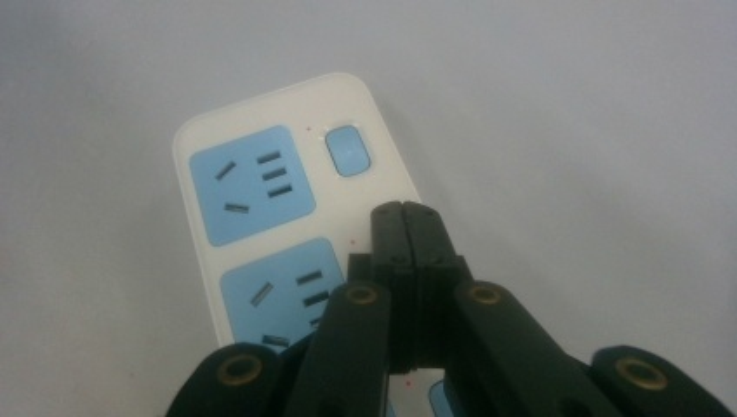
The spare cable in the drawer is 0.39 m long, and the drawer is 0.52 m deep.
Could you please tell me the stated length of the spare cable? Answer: 0.39 m
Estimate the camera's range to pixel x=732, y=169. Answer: 6.2 in
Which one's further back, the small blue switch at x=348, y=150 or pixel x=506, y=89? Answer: pixel x=506, y=89
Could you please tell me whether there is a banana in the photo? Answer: No, there isn't.
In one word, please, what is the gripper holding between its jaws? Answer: Nothing
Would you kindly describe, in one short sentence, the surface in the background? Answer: It is a plain, pale grey surface.
